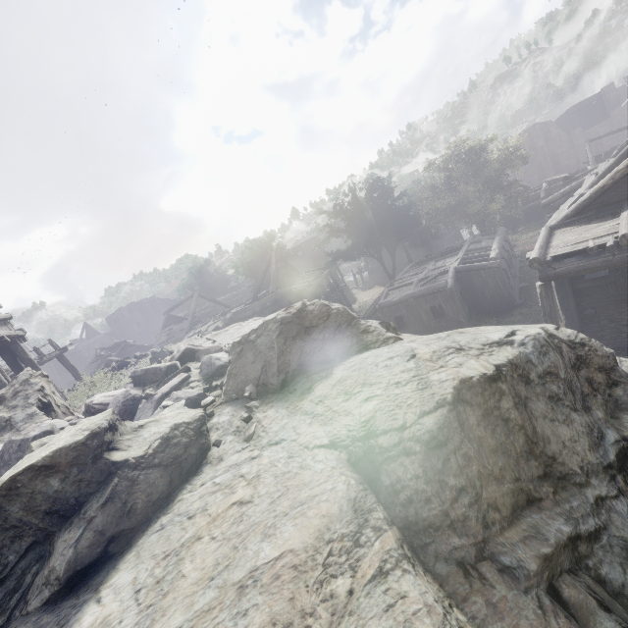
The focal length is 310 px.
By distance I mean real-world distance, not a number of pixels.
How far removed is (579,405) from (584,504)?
646 millimetres

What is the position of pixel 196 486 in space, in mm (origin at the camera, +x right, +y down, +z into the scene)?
(-762, 1119, 2041)

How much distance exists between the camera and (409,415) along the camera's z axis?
65.8 inches

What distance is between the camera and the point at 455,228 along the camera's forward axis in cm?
4162

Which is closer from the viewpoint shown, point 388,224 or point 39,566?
point 39,566

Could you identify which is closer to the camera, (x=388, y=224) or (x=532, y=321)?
(x=532, y=321)

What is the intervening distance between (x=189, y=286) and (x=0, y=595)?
68.6m

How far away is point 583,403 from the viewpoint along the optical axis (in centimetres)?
211

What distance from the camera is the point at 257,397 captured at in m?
2.87

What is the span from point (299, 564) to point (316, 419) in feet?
2.99

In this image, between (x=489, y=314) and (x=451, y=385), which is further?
(x=489, y=314)

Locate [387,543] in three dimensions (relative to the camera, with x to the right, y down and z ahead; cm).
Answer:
(28, 89, 121)

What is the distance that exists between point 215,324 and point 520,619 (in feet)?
85.4

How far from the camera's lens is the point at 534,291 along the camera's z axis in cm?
1922

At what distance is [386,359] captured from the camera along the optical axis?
7.65 ft

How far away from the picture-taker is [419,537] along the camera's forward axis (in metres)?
1.42

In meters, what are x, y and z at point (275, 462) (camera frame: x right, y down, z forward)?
(-0.23, 0.88, 1.86)

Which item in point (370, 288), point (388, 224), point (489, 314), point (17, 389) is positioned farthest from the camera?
point (370, 288)

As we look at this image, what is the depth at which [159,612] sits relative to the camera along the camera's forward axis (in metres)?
1.22

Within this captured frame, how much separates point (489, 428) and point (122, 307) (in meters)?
68.9

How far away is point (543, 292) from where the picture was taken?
1046 cm

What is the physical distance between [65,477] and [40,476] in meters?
0.13

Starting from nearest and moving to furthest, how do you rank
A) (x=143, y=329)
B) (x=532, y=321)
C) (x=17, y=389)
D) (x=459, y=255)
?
(x=17, y=389)
(x=532, y=321)
(x=459, y=255)
(x=143, y=329)
